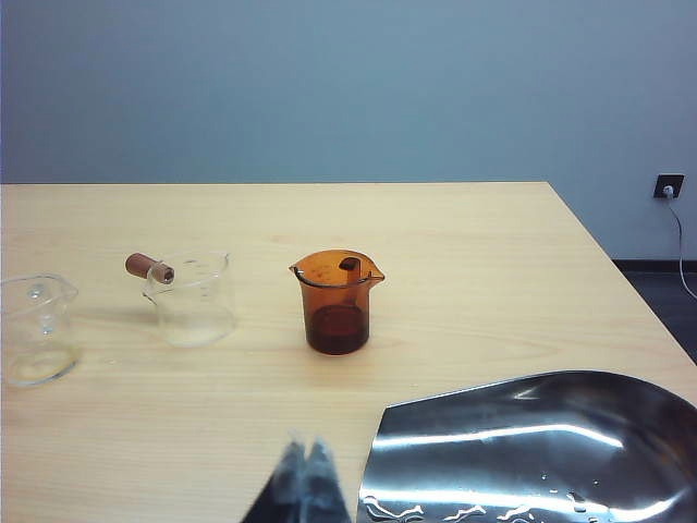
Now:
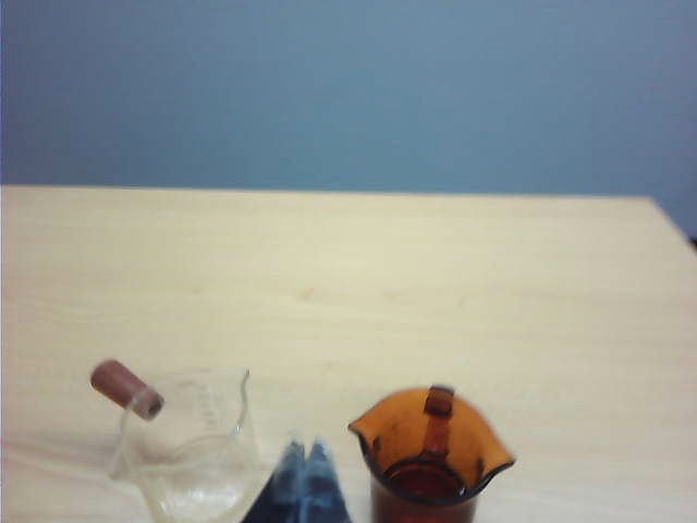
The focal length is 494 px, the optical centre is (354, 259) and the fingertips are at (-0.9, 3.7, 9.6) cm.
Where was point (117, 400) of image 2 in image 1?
[141, 274]
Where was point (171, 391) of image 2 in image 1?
[179, 266]
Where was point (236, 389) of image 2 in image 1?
[221, 261]
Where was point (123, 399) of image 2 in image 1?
[146, 270]
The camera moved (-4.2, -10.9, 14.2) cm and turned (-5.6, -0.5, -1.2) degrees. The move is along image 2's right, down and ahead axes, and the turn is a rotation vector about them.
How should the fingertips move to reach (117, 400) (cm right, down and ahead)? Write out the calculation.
Same point in image 1: (141, 274)
Lens distortion: small
Corrected for the turn = (141, 274) rotated by (5.6, 0.5, 1.2) degrees = (146, 221)
Shift in y = 221 - 400 = -179 px
Pixels from centre = 221 - 259 = -38 px
Depth = (focal length * move down - pixels from centre * move ahead) / shift = (494 * (-10.9) - (-38) * 14.2) / (-179) = (-5384.6 - (-539.6)) / (-179) = -4845 / (-179) = 27.1 cm
Right of the camera = (x - centre x) * depth / focal length = (117 - 354) * 27.1 / 494 = -13.0 cm
Down from the camera = (y - centre y) * depth / focal length = (400 - 259) * 27.1 / 494 = 7.7 cm
Offset = (right, down, depth) - fingertips = (-13.0, 7.7, 27.1) - (-0.9, 3.7, 9.6) = (-12.1, 4.0, 17.5) cm
Between the fingers? no
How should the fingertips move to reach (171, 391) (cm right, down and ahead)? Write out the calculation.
Same point in image 1: (179, 266)
Lens distortion: small
Corrected for the turn = (179, 266) rotated by (5.6, 0.5, 1.2) degrees = (184, 214)
Shift in y = 214 - 391 = -177 px
Pixels from centre = 214 - 259 = -45 px
Depth = (focal length * move down - pixels from centre * move ahead) / shift = (494 * (-10.9) - (-45) * 14.2) / (-177) = (-5384.6 - (-639)) / (-177) = -4745.6 / (-177) = 26.8 cm
Right of the camera = (x - centre x) * depth / focal length = (171 - 354) * 26.8 / 494 = -9.9 cm
Down from the camera = (y - centre y) * depth / focal length = (391 - 259) * 26.8 / 494 = 7.2 cm
Offset = (right, down, depth) - fingertips = (-9.9, 7.2, 26.8) - (-0.9, 3.7, 9.6) = (-9.0, 3.5, 17.2) cm
Between the fingers? no
